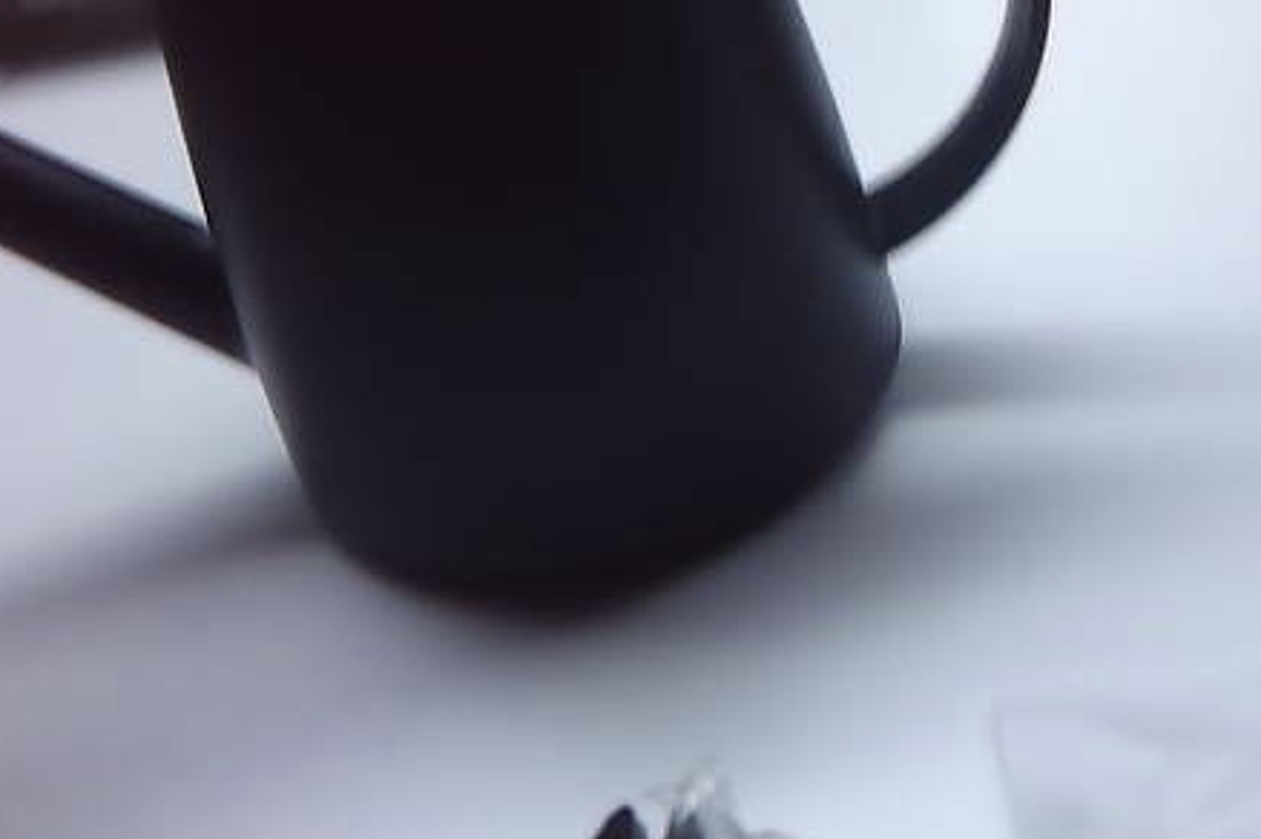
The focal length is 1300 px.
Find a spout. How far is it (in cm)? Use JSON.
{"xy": [93, 234], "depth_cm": 27.2}
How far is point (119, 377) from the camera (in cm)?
36.4
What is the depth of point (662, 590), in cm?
27.1
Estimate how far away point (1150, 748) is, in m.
0.23
